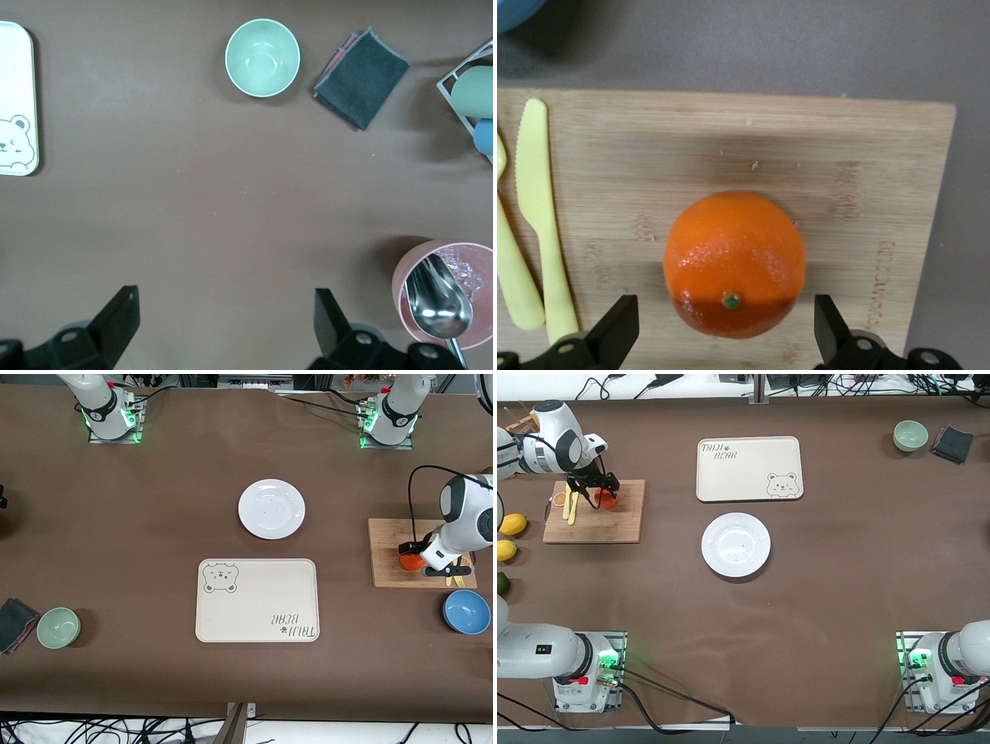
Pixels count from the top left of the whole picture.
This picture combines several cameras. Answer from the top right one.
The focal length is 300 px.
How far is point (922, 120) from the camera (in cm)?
16.6
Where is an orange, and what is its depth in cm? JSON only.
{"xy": [733, 263], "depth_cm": 13.5}
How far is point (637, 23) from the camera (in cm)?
16.7
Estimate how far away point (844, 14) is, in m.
0.164
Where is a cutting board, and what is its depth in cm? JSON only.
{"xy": [860, 193], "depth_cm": 17.8}
